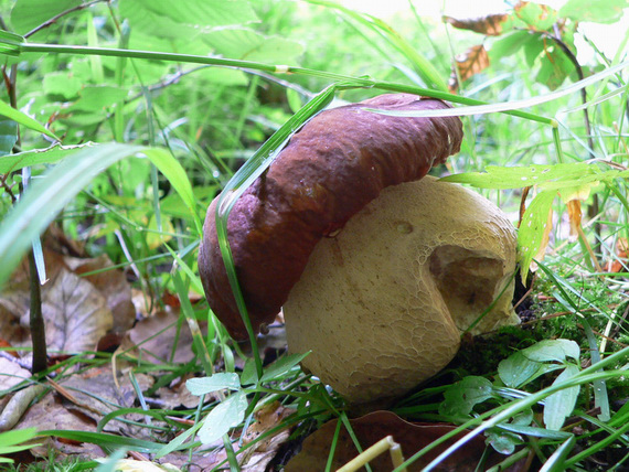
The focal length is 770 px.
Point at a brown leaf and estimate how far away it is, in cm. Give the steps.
Pixel: (108, 288)
Edges: (75, 257), (132, 324)
Apparent size = sqrt((132 - 75)^2 + (324 - 257)^2) = 88 px
Actual size: about 4.8 cm
Depth = focal length * actual size / apparent size = 770 * 4.8 / 88 = 42.0 cm
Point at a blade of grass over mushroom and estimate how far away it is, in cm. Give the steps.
Pixel: (245, 183)
Edges: (258, 377), (327, 88)
Apparent size = sqrt((327 - 258)^2 + (377 - 88)^2) = 297 px
Actual size: about 9.3 cm
Depth = focal length * actual size / apparent size = 770 * 9.3 / 297 = 24.1 cm
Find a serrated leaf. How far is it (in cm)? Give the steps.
Pixel: (535, 231)
Edges: (522, 279), (546, 191)
Apparent size = sqrt((546 - 522)^2 + (279 - 191)^2) = 91 px
Actual size: about 3.1 cm
Depth = focal length * actual size / apparent size = 770 * 3.1 / 91 = 26.2 cm
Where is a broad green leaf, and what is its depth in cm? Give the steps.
Pixel: (252, 45)
Edges: (201, 38), (300, 53)
Apparent size = sqrt((300 - 201)^2 + (53 - 38)^2) = 100 px
Actual size: about 4.9 cm
Depth = focal length * actual size / apparent size = 770 * 4.9 / 100 = 37.7 cm
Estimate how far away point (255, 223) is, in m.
0.241
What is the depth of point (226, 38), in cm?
37.2
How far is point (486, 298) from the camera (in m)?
0.280
